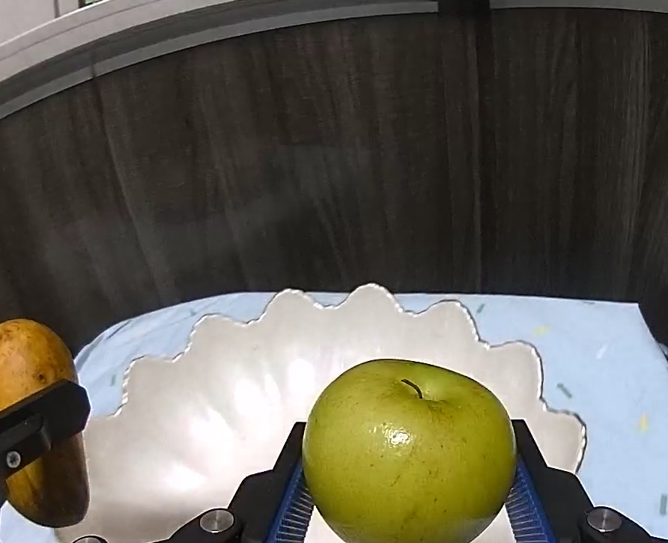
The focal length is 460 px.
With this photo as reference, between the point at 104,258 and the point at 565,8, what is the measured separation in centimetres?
55.6

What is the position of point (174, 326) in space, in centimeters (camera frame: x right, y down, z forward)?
(-16.5, 5.3, 45.1)

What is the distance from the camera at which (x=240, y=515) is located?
8.0cm

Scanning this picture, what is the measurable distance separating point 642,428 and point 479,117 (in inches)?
17.60

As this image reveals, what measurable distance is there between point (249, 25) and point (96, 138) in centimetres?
19.8

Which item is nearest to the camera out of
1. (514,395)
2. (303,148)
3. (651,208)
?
(514,395)

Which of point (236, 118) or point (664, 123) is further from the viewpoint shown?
point (236, 118)

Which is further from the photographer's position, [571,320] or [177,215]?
[177,215]

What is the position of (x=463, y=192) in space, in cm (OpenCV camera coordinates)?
(17.6, -11.1, 61.2)

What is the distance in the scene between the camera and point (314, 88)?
49.2 cm

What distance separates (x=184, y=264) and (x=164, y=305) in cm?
6.0

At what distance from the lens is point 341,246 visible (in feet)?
1.935

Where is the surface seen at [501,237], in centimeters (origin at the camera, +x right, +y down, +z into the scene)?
(22.5, -4.8, 59.7)

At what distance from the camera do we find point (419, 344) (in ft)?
0.982

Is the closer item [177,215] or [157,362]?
[157,362]

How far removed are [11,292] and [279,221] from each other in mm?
351

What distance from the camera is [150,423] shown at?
28.4 centimetres

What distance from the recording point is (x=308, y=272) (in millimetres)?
590

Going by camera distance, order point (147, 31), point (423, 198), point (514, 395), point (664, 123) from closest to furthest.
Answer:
point (514, 395) → point (664, 123) → point (147, 31) → point (423, 198)

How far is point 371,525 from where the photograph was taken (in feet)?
0.256

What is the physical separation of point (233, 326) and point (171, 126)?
256 mm

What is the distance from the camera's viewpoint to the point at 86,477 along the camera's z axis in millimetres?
137

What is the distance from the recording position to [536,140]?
0.466 meters
